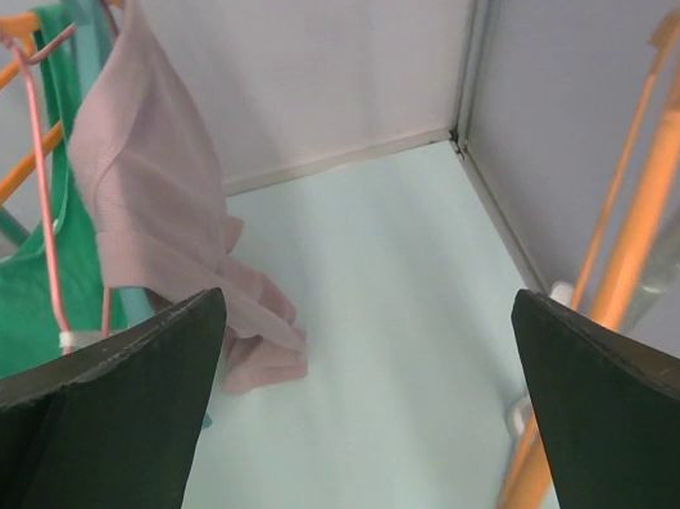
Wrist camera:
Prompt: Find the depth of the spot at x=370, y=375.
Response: Around 0.637 m.

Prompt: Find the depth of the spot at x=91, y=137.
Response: Around 0.222 m.

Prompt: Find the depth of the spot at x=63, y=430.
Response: Around 0.077 m.

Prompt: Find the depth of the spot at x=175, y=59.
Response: Around 0.619 m.

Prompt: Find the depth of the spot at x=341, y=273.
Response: Around 0.715 m.

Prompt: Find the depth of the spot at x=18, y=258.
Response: Around 0.374 m.

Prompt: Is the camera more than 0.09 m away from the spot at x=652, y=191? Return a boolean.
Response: true

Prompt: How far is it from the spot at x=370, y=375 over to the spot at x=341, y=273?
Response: It's about 0.151 m.

